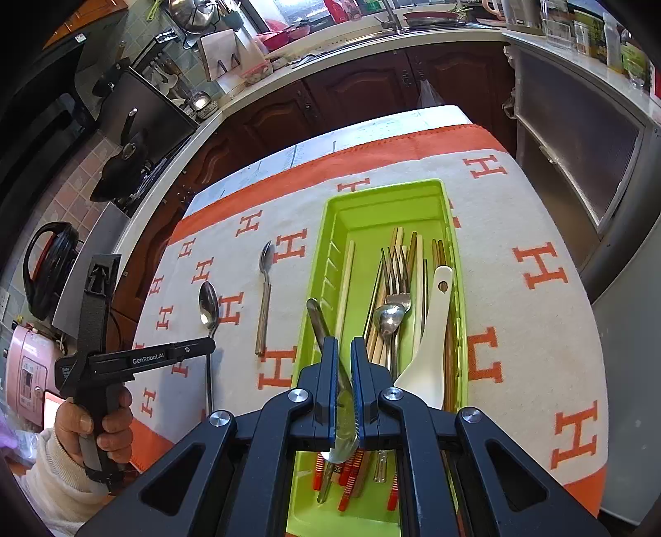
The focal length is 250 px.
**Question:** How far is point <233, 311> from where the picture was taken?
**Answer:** Around 29.3 centimeters

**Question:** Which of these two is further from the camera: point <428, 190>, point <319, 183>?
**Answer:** Point <319, 183>

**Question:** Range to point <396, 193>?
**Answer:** Around 23.1 centimeters

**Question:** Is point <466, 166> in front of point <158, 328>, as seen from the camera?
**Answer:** Yes

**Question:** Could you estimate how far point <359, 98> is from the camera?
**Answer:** Around 71.8 centimeters

